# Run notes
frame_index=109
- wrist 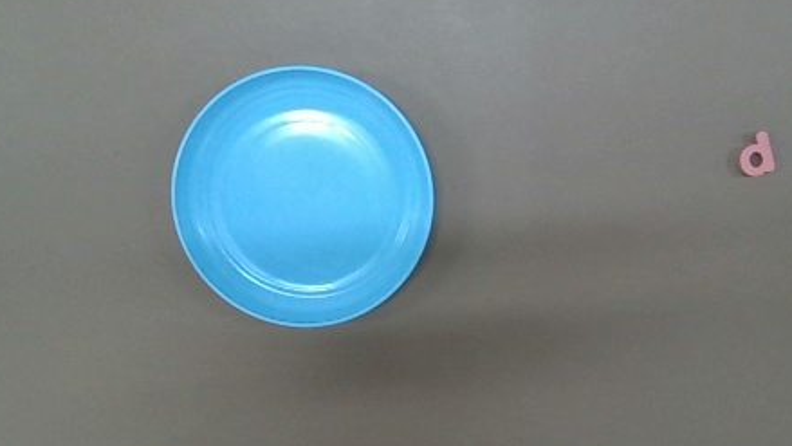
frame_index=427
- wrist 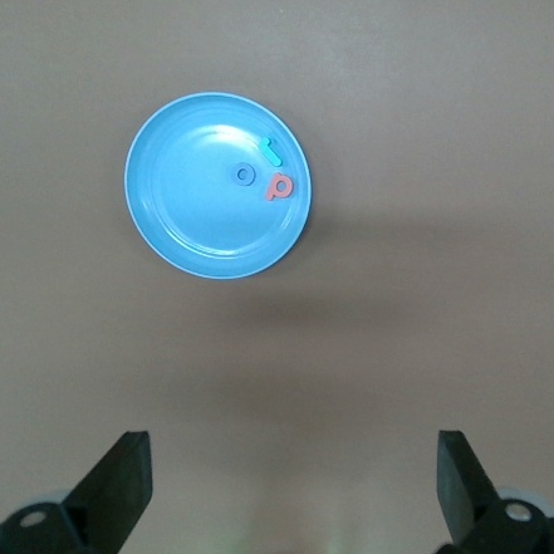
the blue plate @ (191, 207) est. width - 20 centimeters
